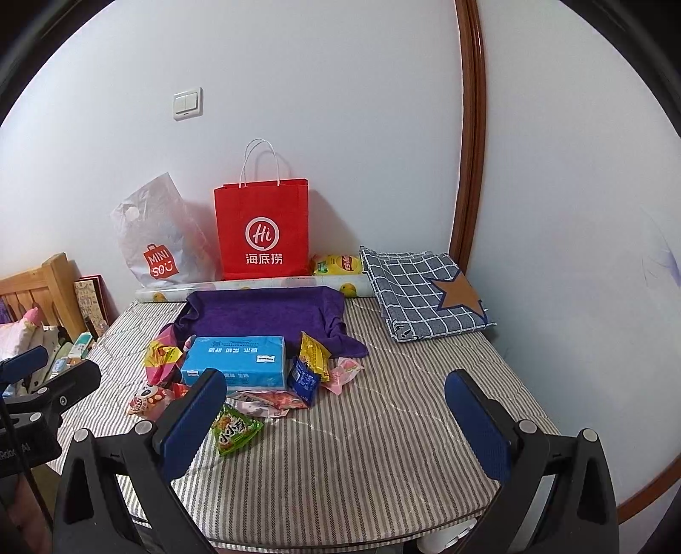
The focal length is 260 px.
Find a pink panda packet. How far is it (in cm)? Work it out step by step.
Position in the image: (346, 368)
Edge pixels: (329, 390), (353, 359)
Apparent size = sqrt((353 - 329)^2 + (390 - 359)^2) = 39 px
Real size ≈ 6.1 cm
Distance = focal length * real size / apparent size = 260 * 6.1 / 39 = 40.7 cm
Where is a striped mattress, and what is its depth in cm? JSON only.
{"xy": [374, 466], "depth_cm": 27.4}
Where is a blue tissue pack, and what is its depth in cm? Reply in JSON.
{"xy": [249, 362], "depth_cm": 35.2}
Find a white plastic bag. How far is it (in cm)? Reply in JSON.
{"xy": [164, 247], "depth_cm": 54.3}
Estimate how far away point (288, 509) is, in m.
0.217
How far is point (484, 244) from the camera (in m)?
0.661
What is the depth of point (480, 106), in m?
0.515
